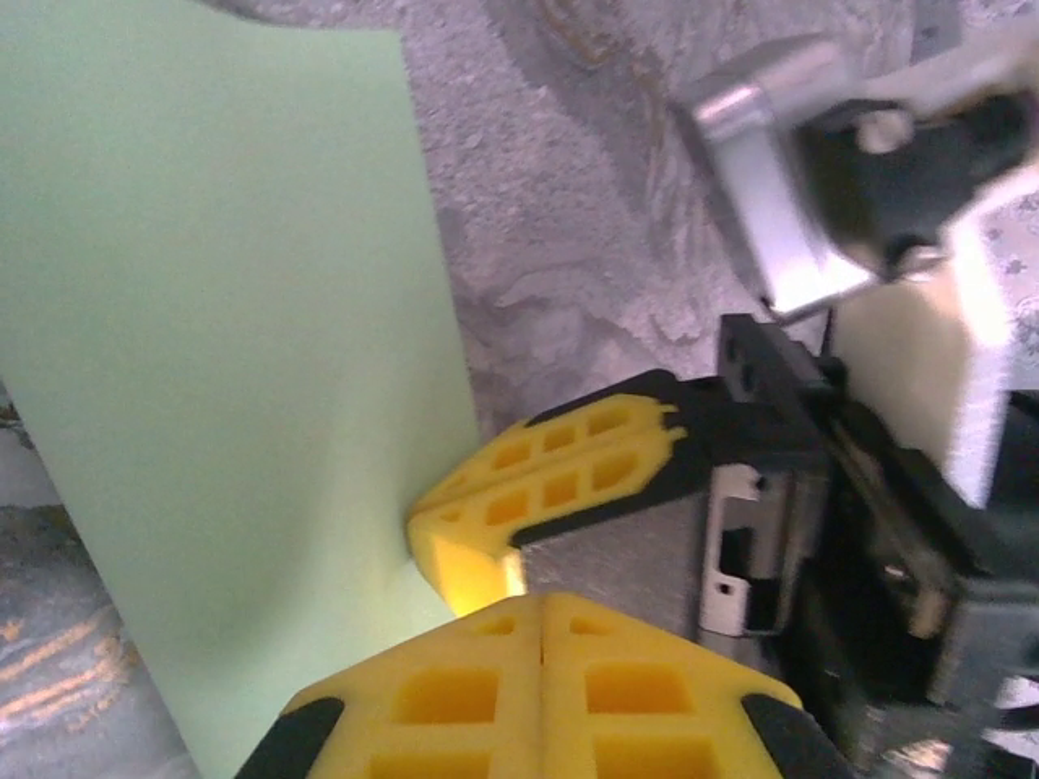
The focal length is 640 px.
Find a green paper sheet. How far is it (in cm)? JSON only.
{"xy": [232, 369], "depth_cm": 11.2}
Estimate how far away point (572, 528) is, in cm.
11.4
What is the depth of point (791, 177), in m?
0.094
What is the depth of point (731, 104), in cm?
9.1
